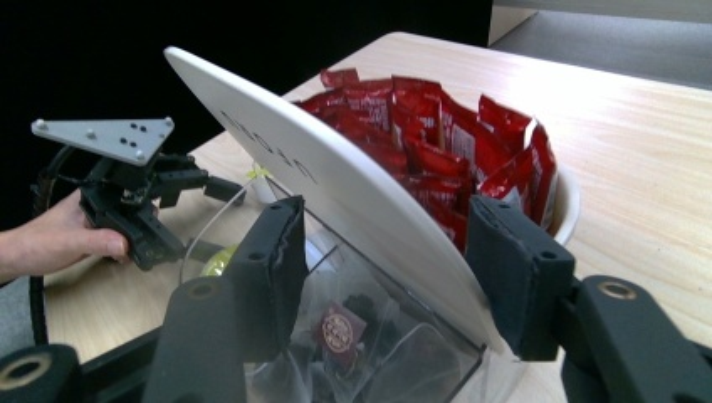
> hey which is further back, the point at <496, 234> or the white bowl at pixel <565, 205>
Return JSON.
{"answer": "white bowl at pixel <565, 205>"}
